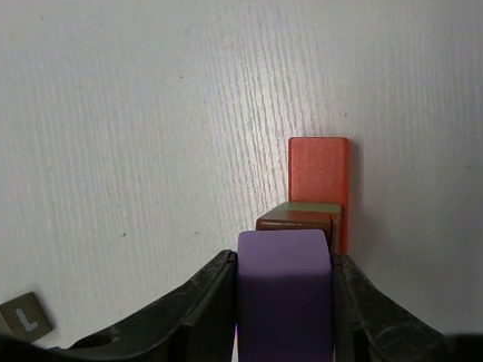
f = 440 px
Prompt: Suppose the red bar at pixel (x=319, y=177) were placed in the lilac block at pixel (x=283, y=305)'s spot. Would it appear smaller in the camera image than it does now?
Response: no

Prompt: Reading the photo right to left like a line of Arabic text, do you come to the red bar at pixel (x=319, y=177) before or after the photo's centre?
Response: before

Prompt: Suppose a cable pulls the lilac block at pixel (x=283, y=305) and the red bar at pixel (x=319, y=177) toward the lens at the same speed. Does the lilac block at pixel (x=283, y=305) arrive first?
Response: yes

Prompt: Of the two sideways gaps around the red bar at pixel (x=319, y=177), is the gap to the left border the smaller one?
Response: no

